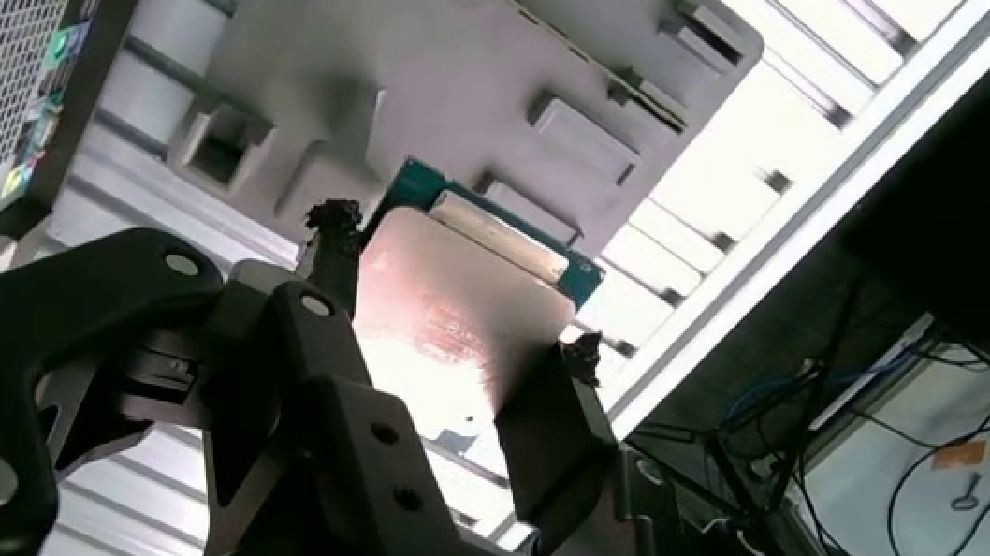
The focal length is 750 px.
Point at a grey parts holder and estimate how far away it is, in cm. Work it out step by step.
Position in the image: (549, 58)
Edges: (209, 66), (729, 95)
Span in pixels = sqrt((729 - 209)^2 + (95 - 66)^2) = 521 px
True span ≈ 24.9 cm
Depth = focal length * true span / span in pixels = 750 * 24.9 / 521 = 35.8 cm
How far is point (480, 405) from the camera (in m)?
0.158
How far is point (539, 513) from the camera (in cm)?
13.2
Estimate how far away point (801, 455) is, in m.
1.355
